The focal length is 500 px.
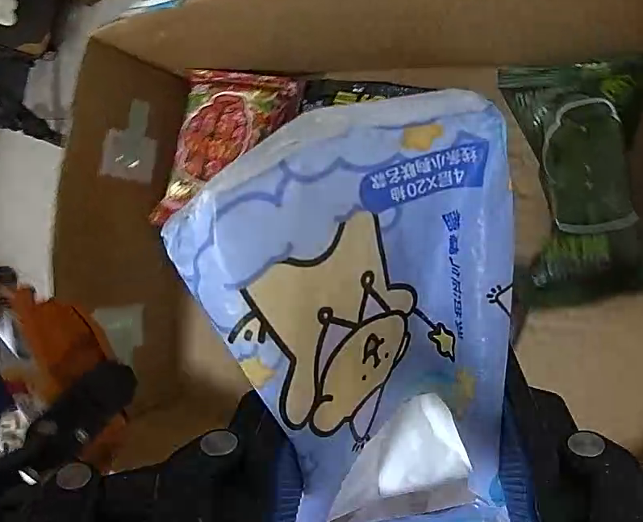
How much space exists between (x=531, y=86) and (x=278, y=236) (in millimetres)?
184

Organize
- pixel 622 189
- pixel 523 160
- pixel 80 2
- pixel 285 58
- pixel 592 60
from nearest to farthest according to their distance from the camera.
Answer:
pixel 622 189, pixel 592 60, pixel 523 160, pixel 285 58, pixel 80 2

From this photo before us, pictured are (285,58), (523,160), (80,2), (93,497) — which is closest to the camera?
(93,497)

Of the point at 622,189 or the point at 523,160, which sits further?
the point at 523,160

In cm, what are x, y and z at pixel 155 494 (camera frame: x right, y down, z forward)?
(-3.0, 4.1, 7.7)

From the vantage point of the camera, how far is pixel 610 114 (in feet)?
0.594

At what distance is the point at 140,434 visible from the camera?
299 millimetres

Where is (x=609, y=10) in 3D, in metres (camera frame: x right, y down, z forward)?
(0.116, -0.103, 0.161)

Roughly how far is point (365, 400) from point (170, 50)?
0.254m

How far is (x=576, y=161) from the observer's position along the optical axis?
18.8 centimetres

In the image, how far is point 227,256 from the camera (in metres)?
0.083

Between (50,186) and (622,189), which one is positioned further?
(50,186)

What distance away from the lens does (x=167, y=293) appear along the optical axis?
0.347 m

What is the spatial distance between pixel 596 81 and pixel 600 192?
56 mm

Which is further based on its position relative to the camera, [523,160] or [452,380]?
[523,160]

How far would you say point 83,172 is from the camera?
276 millimetres

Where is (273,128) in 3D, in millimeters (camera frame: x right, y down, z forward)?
(-30, -79, 292)

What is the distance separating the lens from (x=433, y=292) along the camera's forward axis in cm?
9.7

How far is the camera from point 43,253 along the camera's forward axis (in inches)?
62.06

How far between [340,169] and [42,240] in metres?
1.801

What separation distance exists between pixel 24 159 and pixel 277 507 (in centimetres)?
197.8

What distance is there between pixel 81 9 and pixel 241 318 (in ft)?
6.374

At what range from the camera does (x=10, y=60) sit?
1.462m
